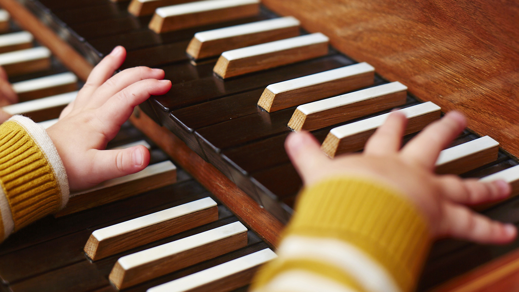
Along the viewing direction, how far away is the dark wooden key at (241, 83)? The range from the camera to the dark wooden key at (241, 83) is 0.504 m.
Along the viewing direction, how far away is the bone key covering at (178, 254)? The range from the camera to the bone key covering at (178, 254) is 0.437 m.
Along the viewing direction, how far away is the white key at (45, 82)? The range from the camera to the white key at (45, 82) is 0.581 m.
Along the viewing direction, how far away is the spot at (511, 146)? The range from the camera to the spot at (511, 146) is 0.460 m.
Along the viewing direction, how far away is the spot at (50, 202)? The range from the camera to the spot at (50, 202) is 0.458 m.
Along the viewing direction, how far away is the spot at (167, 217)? The range from the camera to the spot at (167, 217) is 0.459 m.
